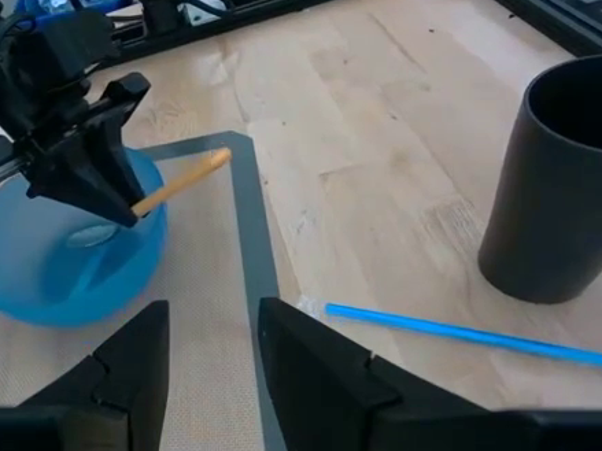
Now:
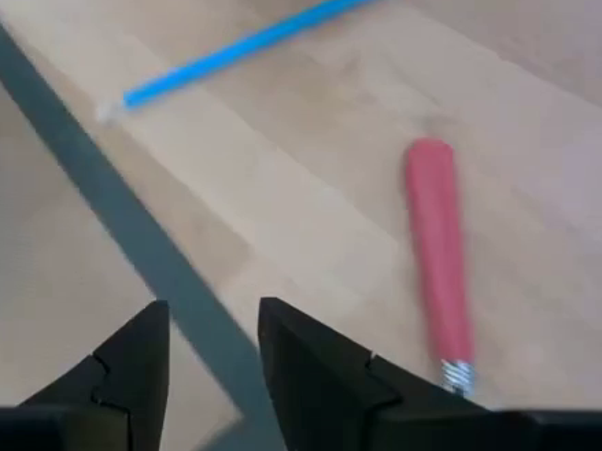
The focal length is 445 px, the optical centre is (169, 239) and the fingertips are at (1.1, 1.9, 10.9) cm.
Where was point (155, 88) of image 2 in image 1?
[355, 315]
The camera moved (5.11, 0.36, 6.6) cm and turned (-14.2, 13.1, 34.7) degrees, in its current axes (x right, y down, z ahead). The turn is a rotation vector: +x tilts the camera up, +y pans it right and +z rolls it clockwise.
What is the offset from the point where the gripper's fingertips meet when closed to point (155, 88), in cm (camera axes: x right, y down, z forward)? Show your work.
Match in image 1: (355, 315)
Lens distortion: small
Corrected for the turn = (355, 315) rotated by (14.2, -13.1, -34.7) degrees = (229, 125)
Disparity in x = 229 - 155 = 74 px
Pixels from centre = 229 - 169 = 60 px
Depth = (focal length * move right - pixels from centre * move ahead) / disparity = (445 * 5.11 - 60 * 6.6) / 74 = (2273.95 - 396) / 74 = 1877.95 / 74 = 25.4 cm
Right of the camera = (x - centre x) * depth / focal length = (155 - 169) * 25.4 / 445 = -0.8 cm
Down from the camera = (y - centre y) * depth / focal length = (88 - 239) * 25.4 / 445 = -8.6 cm
Offset = (right, down, depth) - fingertips = (-0.8, -8.6, 25.4) - (1.1, 1.9, 10.9) = (-1.9, -10.5, 14.5) cm
Between the fingers? no
